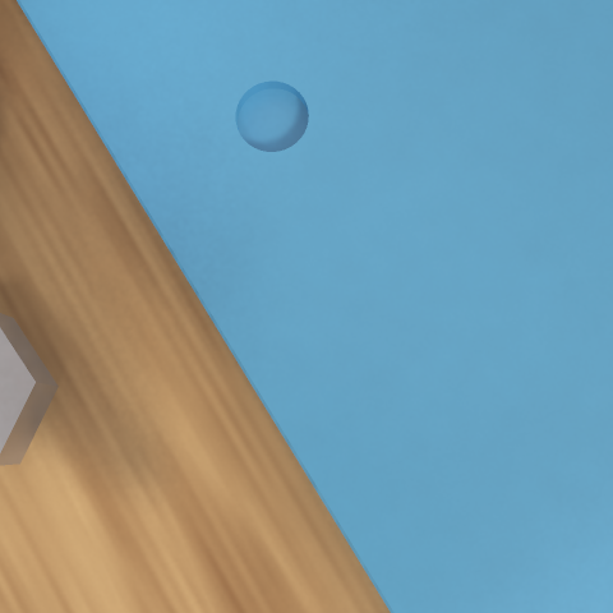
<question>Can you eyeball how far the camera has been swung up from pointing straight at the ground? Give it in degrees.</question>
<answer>8</answer>
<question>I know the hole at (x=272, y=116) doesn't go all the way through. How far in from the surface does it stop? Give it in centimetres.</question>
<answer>0.4</answer>
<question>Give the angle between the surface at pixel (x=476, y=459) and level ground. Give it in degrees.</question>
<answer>0</answer>
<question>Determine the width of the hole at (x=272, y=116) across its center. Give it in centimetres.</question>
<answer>1.3</answer>
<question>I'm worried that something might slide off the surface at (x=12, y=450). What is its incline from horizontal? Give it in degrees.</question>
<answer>90</answer>
